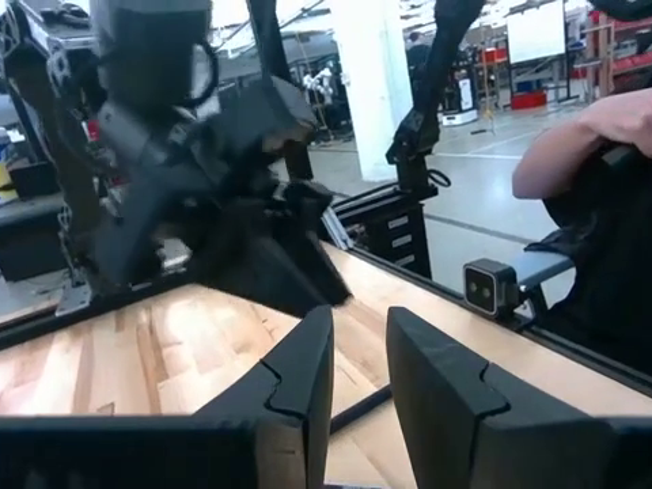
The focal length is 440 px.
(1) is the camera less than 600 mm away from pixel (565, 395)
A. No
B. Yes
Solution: B
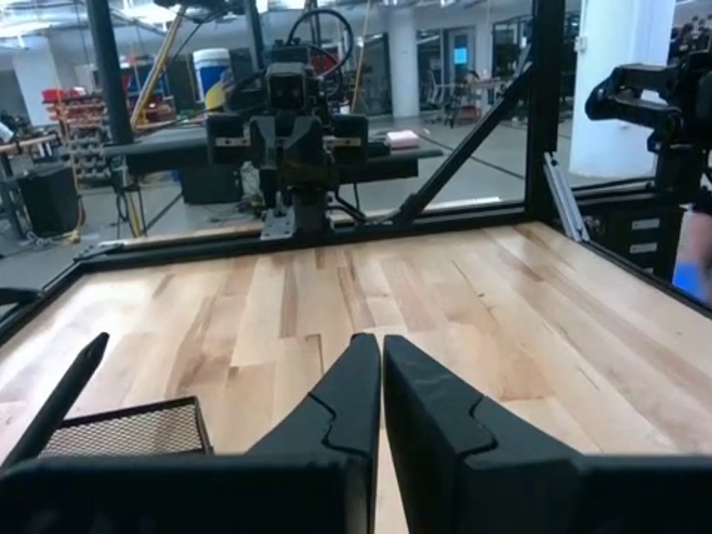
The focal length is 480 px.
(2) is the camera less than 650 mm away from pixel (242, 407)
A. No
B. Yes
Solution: B
